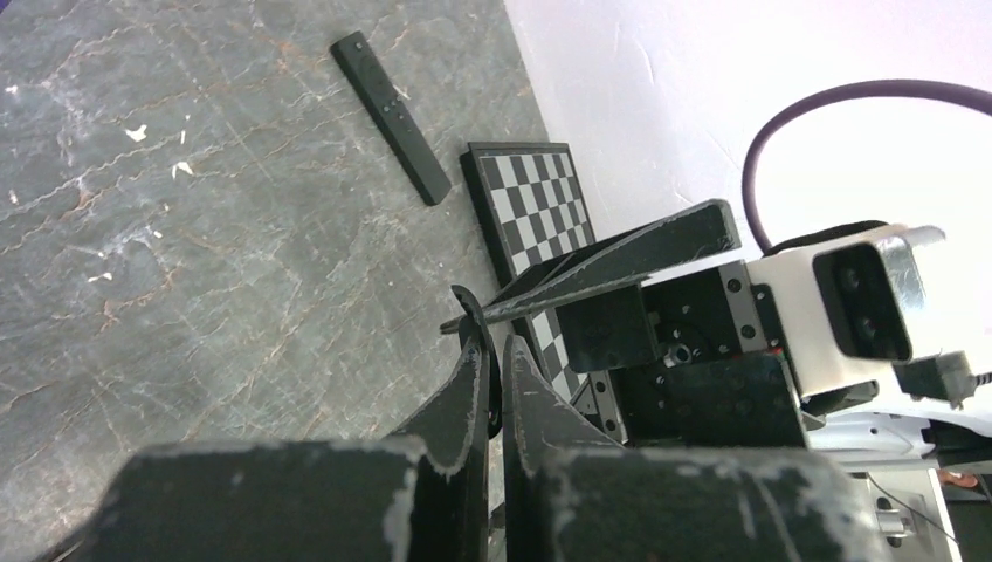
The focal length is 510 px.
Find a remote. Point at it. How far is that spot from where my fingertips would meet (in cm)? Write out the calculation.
Where the fingertips would meet: at (497, 346), depth: about 14.9 cm
Remote: at (352, 53), depth: about 39.2 cm
Forward = object depth - fingertip depth = 39.2 - 14.9 = 24.3 cm
Right of the fingertips: about -11.6 cm
Down from the fingertips: about -19.7 cm
Distance = sqrt(forward^2 + right^2 + down^2) = sqrt(24.3^2 + (-11.6)^2 + (-19.7)^2) = 33.4 cm
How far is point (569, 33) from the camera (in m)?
0.743
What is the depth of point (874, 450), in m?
0.443
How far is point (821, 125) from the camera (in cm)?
65.7
